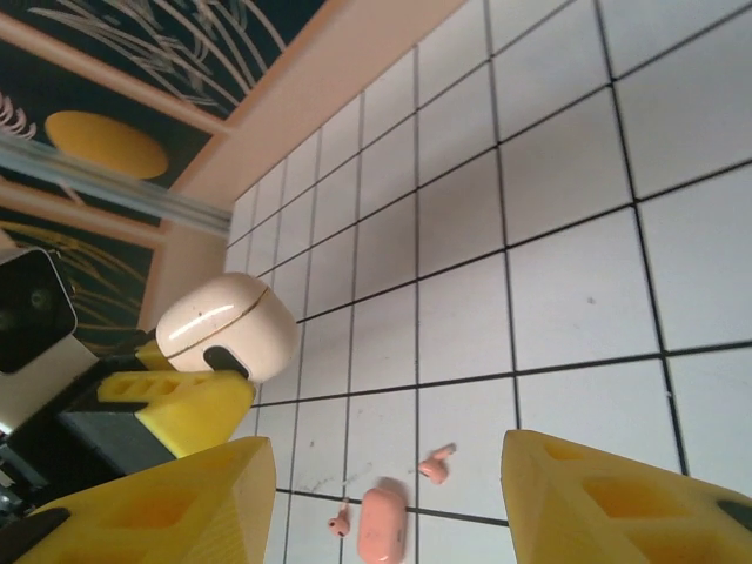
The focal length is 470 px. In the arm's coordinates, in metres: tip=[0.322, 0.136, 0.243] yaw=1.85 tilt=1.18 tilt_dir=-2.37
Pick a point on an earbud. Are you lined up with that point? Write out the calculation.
Earbud: at (435, 469)
Spot straight below the gripper: (740, 496)
Error right in the image ≈ -0.191 m
Error up in the image ≈ 0.031 m
Image right, in the arm's axes = (cos(yaw), sin(yaw)) = (cos(1.85), sin(1.85)) = (-0.276, 0.961)
Image up, in the arm's axes = (-sin(yaw), cos(yaw)) = (-0.961, -0.276)
Move = error right × image right + error up × image up = -0.191 × (-0.276, 0.961) + 0.031 × (-0.961, -0.276) = (0.023, -0.192) m
Target = tip + move = (0.322, 0.136) + (0.023, -0.192) = (0.345, -0.056) m
Distance to move = √(0.023² + (-0.192)²) = 0.193 m
Lined up (within 0.02 m)? 0.193 ≥ 0.02, so no
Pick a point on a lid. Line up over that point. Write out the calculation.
Lid: at (213, 306)
Spot straight below the gripper: (740, 496)
Error right in the image ≈ -0.079 m
Error up in the image ≈ 0.060 m
Image right, in the arm's axes = (cos(yaw), sin(yaw)) = (cos(1.85), sin(1.85)) = (-0.276, 0.961)
Image up, in the arm's axes = (-sin(yaw), cos(yaw)) = (-0.961, -0.276)
Move = error right × image right + error up × image up = -0.079 × (-0.276, 0.961) + 0.060 × (-0.961, -0.276) = (-0.036, -0.092) m
Target = tip + move = (0.322, 0.136) + (-0.036, -0.092) = (0.286, 0.044) m
Distance to move = √((-0.036)² + (-0.092)²) = 0.099 m
Lined up before the move (within 0.02 m)? 0.099 ≥ 0.02, so no
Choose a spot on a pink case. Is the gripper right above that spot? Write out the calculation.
Pink case: at (382, 525)
Spot straight below the gripper: (740, 496)
Error right in the image ≈ -0.245 m
Error up in the image ≈ -0.008 m
Image right, in the arm's axes = (cos(yaw), sin(yaw)) = (cos(1.85), sin(1.85)) = (-0.276, 0.961)
Image up, in the arm's axes = (-sin(yaw), cos(yaw)) = (-0.961, -0.276)
Move = error right × image right + error up × image up = -0.245 × (-0.276, 0.961) + (-0.008) × (-0.961, -0.276) = (0.075, -0.233) m
Target = tip + move = (0.322, 0.136) + (0.075, -0.233) = (0.397, -0.097) m
Distance to move = √(0.075² + (-0.233)²) = 0.245 m
Lined up (within 0.02 m)? 0.245 ≥ 0.02, so no
